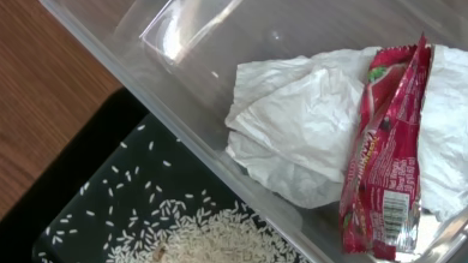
**Can u tell how long the small red printed wrapper at column 379, row 209 is**
13.0 cm

**Camera-to-small red printed wrapper at column 379, row 209 range?**
23.9 cm

